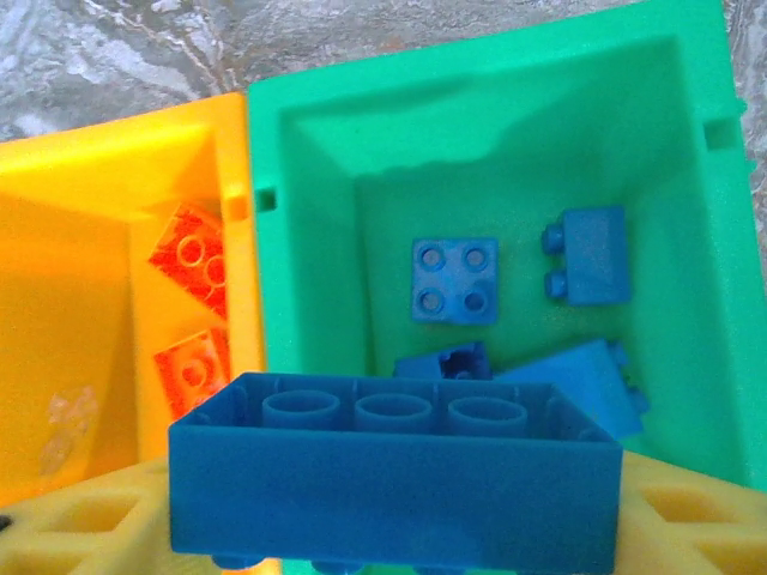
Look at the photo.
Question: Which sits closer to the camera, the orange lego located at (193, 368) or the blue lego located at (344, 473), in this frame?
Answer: Closer: the blue lego

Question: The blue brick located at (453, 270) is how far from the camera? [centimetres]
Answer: It's roughly 17.3 cm from the lens.

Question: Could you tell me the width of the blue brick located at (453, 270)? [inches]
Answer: My estimate is 1.2 in.

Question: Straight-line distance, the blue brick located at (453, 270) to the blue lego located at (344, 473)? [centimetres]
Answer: I get 11.8 cm.

